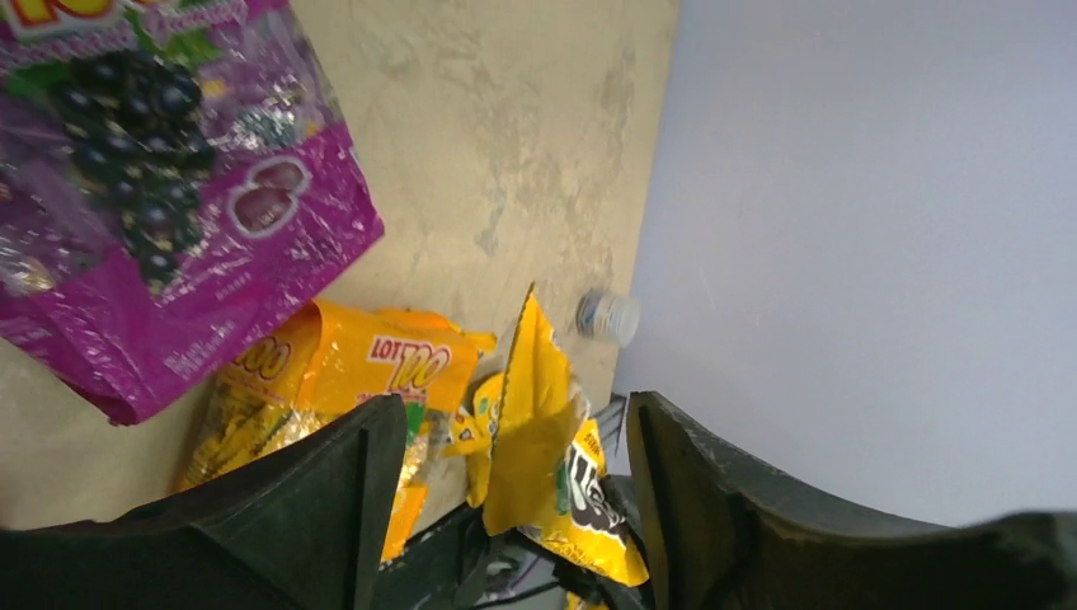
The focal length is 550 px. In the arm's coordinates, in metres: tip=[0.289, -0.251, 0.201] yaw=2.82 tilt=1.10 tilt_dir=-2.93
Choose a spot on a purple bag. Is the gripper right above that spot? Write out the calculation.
Purple bag: at (188, 215)
Spot straight below the gripper: (223, 308)
Error right in the picture ≈ -0.004 m
Error up in the picture ≈ 0.037 m
Picture right, in the arm's axes = (cos(yaw), sin(yaw)) = (cos(2.82), sin(2.82)) = (-0.949, 0.316)
Picture up, in the arm's axes = (-sin(yaw), cos(yaw)) = (-0.316, -0.949)
Move = error right × picture right + error up × picture up = -0.004 × (-0.949, 0.316) + 0.037 × (-0.316, -0.949) = (-0.008, -0.036) m
Goal = tip + move = (0.289, -0.251) + (-0.008, -0.036) = (0.281, -0.287) m
Length of the move = √((-0.008)² + (-0.036)²) = 0.037 m
Lined up (within 0.02 m)? 0.037 ≥ 0.02, so no
